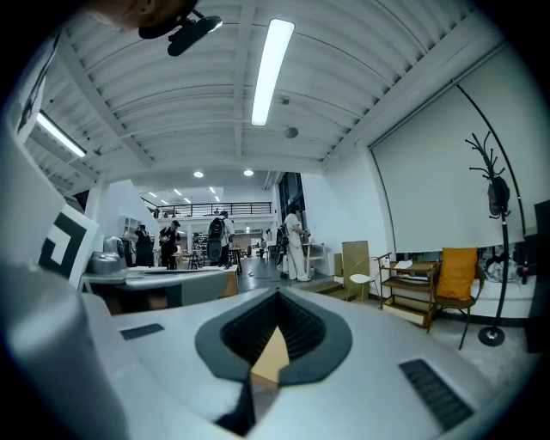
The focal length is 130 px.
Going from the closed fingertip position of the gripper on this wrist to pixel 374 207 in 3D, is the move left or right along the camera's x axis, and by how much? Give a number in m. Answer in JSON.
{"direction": "right", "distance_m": 1.514}

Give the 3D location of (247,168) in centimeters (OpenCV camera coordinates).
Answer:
(-61.2, -112.2, 250.2)

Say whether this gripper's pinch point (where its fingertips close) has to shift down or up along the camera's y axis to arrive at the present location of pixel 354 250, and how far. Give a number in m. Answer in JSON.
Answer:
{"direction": "down", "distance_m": 0.443}

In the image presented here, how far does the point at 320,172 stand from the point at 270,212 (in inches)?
108.50

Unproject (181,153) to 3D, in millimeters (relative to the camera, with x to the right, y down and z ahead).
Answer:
(-1853, -1356, 2023)

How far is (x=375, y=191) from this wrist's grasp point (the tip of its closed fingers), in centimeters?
227.1

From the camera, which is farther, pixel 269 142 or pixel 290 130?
pixel 269 142

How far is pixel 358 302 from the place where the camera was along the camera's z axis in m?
1.75

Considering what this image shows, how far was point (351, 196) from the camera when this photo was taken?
2.21 meters

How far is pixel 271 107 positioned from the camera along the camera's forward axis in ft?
4.76

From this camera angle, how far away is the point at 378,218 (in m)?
1.68

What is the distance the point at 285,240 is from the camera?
261.3 centimetres

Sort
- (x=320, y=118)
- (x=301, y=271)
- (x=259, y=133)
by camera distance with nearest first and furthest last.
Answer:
(x=320, y=118) → (x=259, y=133) → (x=301, y=271)

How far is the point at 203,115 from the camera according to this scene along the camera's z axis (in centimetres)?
137.9

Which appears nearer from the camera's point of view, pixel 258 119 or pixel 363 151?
pixel 258 119

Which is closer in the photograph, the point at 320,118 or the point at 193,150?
the point at 320,118

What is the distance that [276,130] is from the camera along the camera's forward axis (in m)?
1.88

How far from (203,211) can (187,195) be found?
40.79 inches

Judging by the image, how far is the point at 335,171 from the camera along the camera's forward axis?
8.393 feet

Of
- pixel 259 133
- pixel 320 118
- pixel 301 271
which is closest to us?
pixel 320 118

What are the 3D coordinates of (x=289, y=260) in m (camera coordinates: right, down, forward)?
(0.258, 0.811, 2.723)

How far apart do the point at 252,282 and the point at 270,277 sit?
1.589 feet

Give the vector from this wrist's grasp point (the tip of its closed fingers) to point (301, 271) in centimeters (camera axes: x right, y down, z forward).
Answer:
(48.9, 91.2, 239.5)

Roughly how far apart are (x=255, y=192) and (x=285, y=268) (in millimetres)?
3435

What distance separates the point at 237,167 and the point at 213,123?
38.93 inches

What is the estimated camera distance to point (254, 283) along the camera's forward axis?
2624mm

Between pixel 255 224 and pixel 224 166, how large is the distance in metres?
2.96
